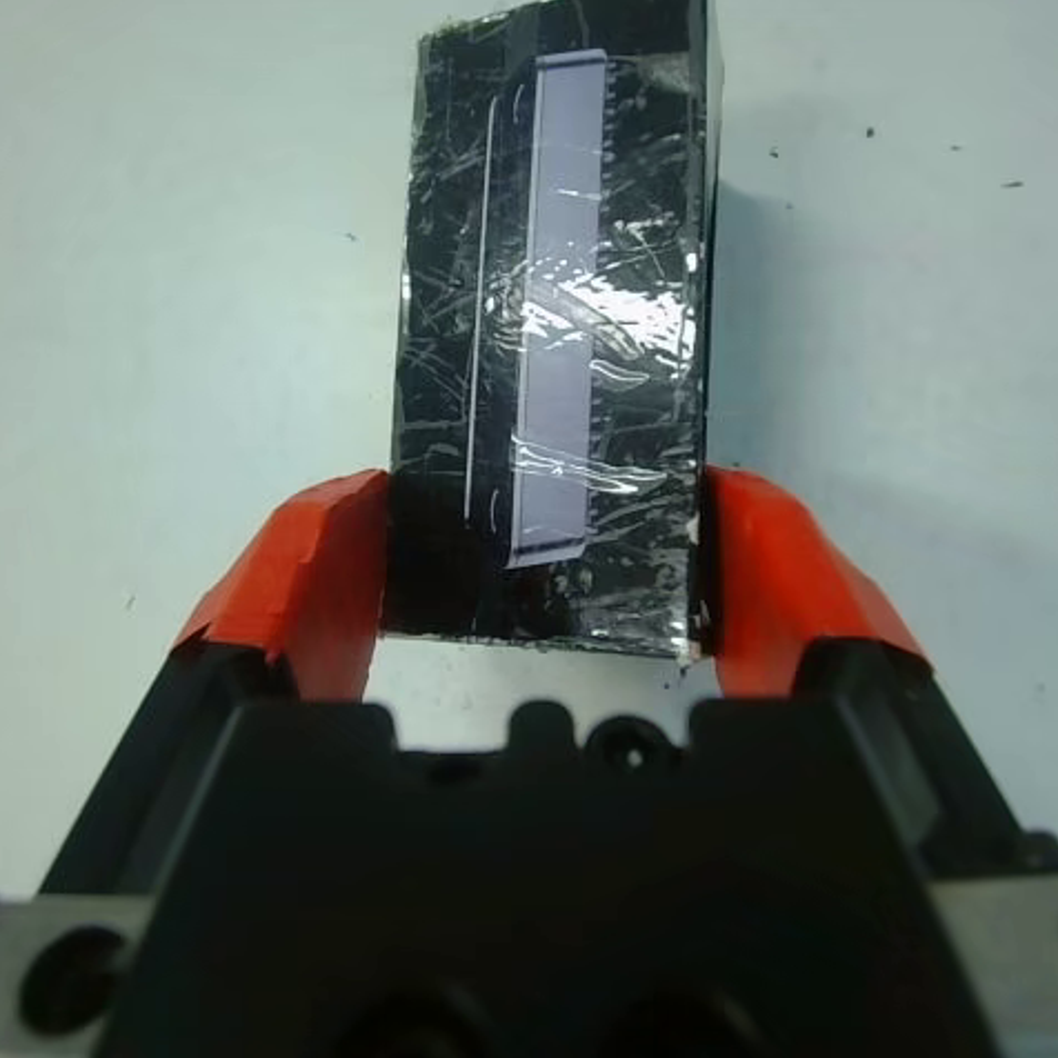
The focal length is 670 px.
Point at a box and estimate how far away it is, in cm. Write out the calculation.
Location: (554, 312)
Opposite edges: (402, 313), (708, 326)
Apparent size = √((708 - 402)² + (326 - 313)²) = 306 px
Physical size ≈ 5.4 cm
Depth = focal length · physical size / apparent size = 670 · 5.4 / 306 = 11.8 cm
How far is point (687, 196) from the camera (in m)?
0.11
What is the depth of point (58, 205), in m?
0.17
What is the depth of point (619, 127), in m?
0.11
